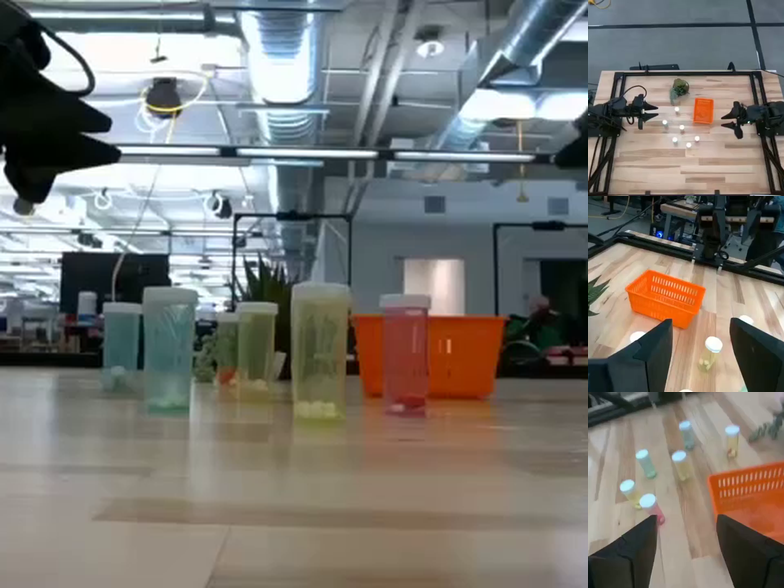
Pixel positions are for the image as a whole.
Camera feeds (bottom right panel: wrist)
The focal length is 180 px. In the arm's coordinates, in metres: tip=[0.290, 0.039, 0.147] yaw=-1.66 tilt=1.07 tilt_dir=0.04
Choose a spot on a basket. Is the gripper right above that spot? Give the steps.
Basket: at (768, 498)
Going straight down, the gripper lands at: (708, 583)
Offset right in the image ≈ 0.115 m
Offset up in the image ≈ 0.121 m
Image right, in the arm's axes = (cos(yaw), sin(yaw)) = (cos(-1.66), sin(-1.66)) = (-0.089, -0.996)
Image up, in the arm's axes = (-sin(yaw), cos(yaw)) = (0.996, -0.089)
Move = offset right × image right + offset up × image up = 0.115 × (-0.089, -0.996) + 0.121 × (0.996, -0.089) = (0.110, -0.125) m
New position = tip + move = (0.290, 0.039) + (0.110, -0.125) = (0.400, -0.086) m
Distance to move = √(0.110² + (-0.125)²) = 0.167 m
Lined up (within 0.02 m)? 0.167 ≥ 0.02, so no
